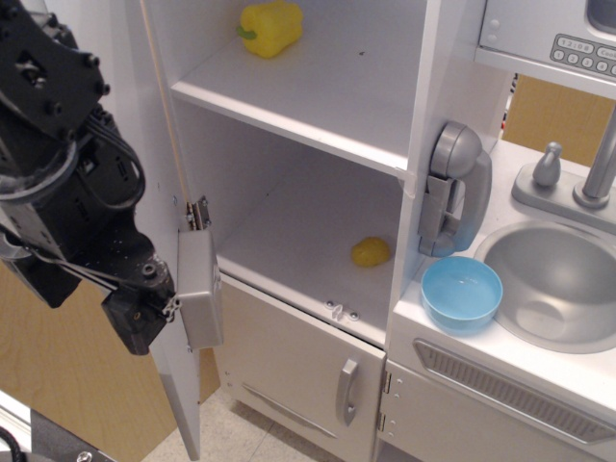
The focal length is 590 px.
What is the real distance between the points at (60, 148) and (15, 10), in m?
0.055
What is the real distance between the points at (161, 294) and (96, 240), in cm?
3.5
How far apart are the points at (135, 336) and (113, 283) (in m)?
0.025
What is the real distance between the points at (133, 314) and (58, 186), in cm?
6.4
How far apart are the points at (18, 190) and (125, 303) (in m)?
0.064
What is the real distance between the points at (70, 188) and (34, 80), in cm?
4.8
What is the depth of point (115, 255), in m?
0.232
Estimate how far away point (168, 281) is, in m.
0.254
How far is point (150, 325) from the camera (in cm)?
27.4
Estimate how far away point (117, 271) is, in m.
0.228
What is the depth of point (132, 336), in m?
0.252
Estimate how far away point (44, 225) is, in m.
0.211
